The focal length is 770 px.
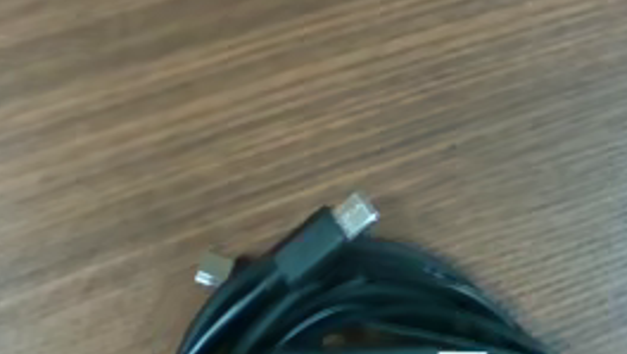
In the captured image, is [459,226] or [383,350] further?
[459,226]

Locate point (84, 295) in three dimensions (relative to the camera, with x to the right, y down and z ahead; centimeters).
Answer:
(-5.3, 2.8, 17.7)

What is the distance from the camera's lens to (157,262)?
0.594 ft

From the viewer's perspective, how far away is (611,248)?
200mm

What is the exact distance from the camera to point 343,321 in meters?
0.169

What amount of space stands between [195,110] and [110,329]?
0.056 metres

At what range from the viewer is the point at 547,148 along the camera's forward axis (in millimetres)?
203

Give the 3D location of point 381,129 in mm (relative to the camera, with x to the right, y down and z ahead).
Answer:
(17, -12, 197)

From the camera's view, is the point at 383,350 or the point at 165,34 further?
the point at 165,34

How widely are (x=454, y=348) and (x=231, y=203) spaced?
0.062 m

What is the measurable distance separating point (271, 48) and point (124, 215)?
0.182 ft

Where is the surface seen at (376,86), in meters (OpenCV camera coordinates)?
(0.016, -0.023, 0.199)

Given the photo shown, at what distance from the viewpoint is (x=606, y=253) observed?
200mm

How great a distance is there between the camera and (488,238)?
7.69 inches

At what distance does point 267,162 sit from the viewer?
0.190 m

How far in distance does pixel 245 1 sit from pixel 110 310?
0.083 m

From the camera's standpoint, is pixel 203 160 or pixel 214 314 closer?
pixel 214 314

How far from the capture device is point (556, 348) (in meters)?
0.193

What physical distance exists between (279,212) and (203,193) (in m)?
0.019

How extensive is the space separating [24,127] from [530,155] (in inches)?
4.98

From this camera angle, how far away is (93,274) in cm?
17.8
